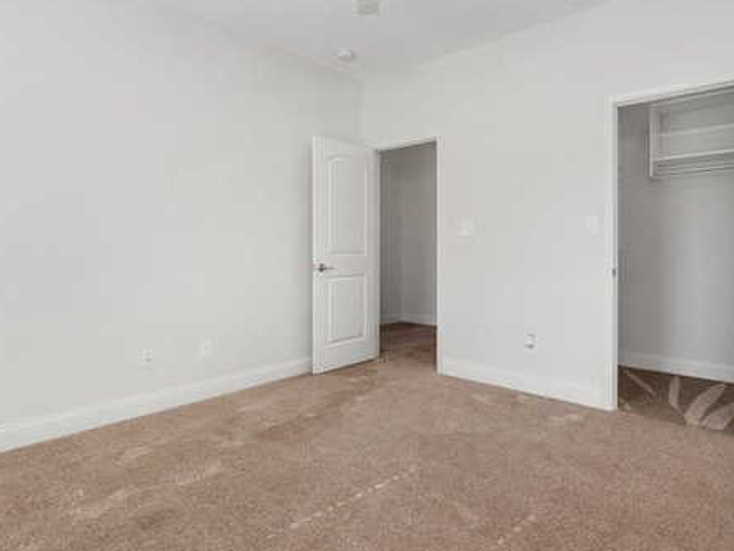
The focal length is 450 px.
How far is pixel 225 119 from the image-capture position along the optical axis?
11.0 ft

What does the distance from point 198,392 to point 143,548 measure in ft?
5.46

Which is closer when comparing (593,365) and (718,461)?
(718,461)

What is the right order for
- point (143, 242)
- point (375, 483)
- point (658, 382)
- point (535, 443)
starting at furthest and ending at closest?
1. point (658, 382)
2. point (143, 242)
3. point (535, 443)
4. point (375, 483)

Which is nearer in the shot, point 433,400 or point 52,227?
point 52,227

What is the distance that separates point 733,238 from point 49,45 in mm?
4779

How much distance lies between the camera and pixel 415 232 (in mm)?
6631

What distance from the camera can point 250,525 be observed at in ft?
5.73

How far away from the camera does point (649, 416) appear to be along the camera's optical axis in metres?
2.79

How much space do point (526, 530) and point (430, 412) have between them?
127cm

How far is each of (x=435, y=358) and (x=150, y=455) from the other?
8.72ft

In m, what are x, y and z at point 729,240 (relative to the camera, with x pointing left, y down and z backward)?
(-2.81, -0.27, -3.44)

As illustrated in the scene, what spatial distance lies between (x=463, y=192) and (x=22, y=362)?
10.2 feet

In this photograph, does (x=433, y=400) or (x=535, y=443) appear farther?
(x=433, y=400)

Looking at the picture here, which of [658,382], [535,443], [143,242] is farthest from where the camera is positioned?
[658,382]

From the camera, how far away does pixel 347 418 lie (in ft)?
9.30

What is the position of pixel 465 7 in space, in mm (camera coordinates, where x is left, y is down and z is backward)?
(-656, -1788, -2968)

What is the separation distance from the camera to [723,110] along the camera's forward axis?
345cm

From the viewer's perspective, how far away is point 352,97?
4260 millimetres

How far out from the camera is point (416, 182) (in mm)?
6579

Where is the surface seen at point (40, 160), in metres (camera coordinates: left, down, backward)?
(1.79, -0.64, -2.53)

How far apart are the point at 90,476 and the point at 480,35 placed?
3678 millimetres

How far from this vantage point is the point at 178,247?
311cm
